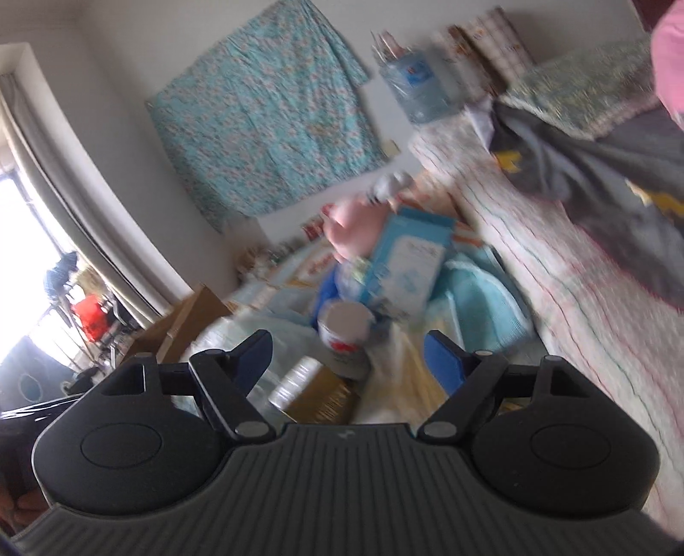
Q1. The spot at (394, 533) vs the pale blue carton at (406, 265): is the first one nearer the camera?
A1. Yes

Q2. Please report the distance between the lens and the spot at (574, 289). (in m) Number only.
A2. 0.182

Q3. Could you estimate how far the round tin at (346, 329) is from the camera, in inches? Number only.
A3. 11.8

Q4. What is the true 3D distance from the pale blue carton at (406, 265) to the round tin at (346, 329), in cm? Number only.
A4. 9.4

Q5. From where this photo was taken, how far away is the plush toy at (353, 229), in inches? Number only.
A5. 14.9

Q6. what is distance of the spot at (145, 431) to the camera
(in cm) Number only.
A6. 4.9

